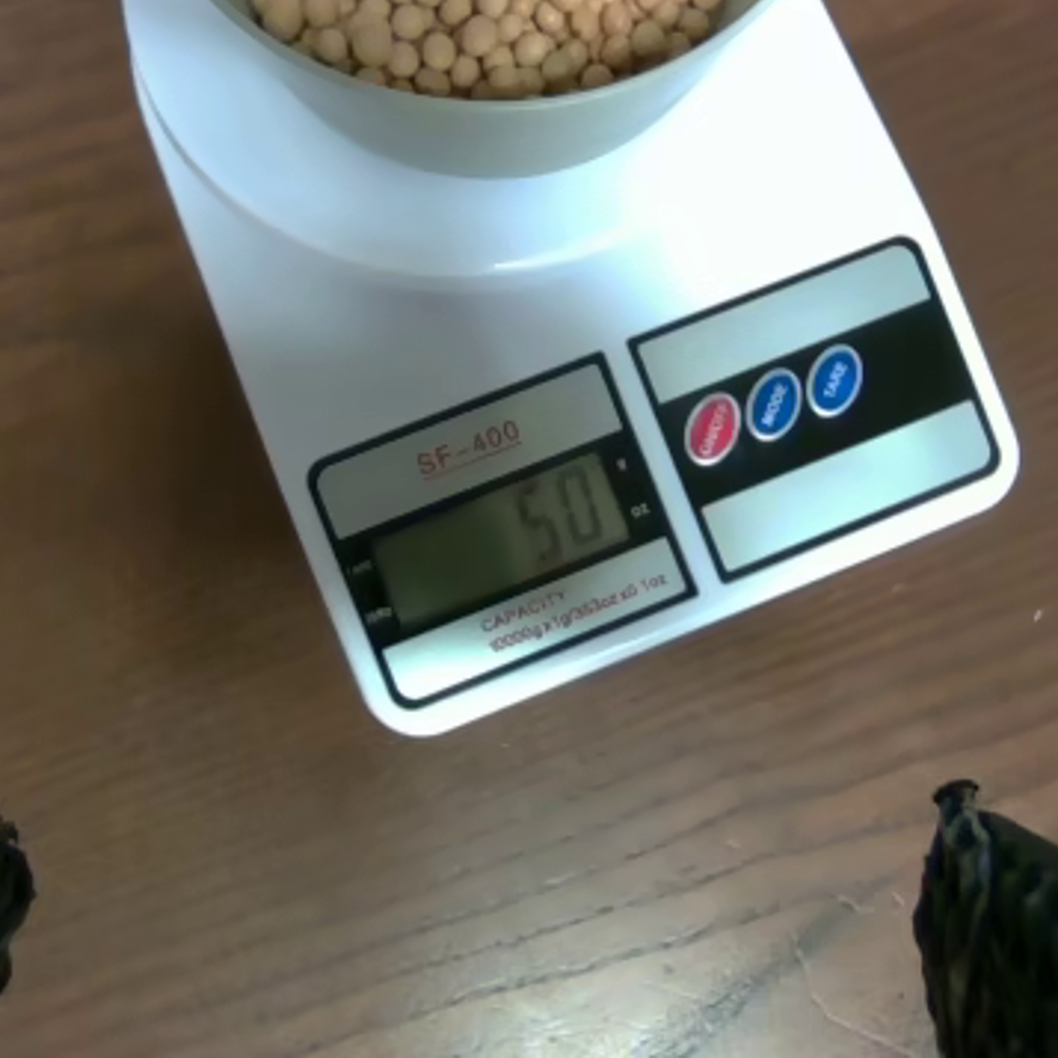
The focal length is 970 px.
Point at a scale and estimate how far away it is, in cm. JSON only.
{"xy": [620, 386], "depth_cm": 20.6}
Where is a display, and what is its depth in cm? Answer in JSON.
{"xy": [534, 526], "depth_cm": 20.4}
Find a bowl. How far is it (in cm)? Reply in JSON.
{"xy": [454, 137], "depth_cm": 17.1}
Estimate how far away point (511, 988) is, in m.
0.207
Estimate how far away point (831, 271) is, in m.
0.210
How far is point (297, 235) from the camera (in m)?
0.197
